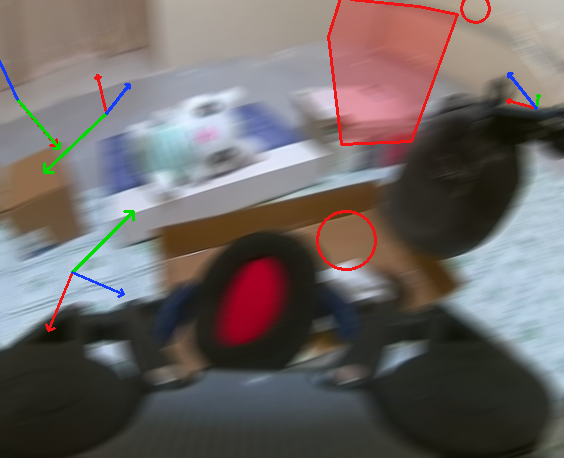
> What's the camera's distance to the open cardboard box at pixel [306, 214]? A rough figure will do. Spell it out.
eighteen inches
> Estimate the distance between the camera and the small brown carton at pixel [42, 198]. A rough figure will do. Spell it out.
thirteen inches
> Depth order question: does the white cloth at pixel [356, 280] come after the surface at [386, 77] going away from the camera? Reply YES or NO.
NO
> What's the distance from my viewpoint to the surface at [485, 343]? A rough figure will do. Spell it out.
three inches
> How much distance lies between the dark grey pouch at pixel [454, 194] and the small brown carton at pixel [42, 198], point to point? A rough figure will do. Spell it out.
nineteen inches
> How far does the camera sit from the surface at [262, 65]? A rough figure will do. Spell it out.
forty-one inches
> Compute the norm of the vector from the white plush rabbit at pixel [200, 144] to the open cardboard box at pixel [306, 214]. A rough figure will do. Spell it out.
seven inches
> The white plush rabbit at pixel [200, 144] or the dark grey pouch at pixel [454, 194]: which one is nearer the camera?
the dark grey pouch
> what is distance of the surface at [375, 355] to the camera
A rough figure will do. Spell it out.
three inches
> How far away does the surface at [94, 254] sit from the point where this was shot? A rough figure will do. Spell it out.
sixteen inches
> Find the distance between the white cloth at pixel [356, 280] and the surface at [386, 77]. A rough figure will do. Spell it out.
forty-one inches
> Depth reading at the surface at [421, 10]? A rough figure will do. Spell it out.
forty-six inches
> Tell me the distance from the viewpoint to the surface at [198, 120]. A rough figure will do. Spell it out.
sixteen inches
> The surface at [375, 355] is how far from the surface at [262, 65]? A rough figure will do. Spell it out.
forty-six inches
